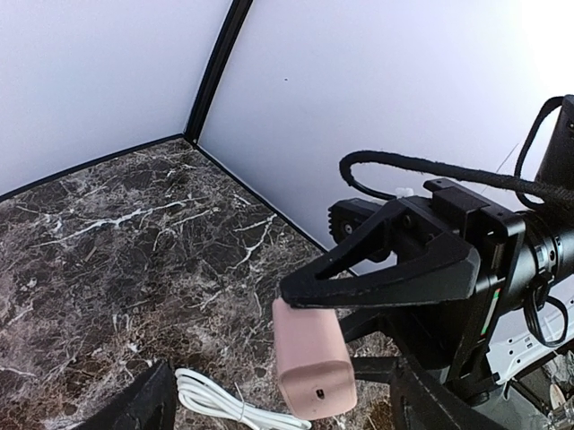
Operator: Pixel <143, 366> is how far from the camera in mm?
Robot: 316
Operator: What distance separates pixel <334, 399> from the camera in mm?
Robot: 104
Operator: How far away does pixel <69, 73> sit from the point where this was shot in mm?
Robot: 371
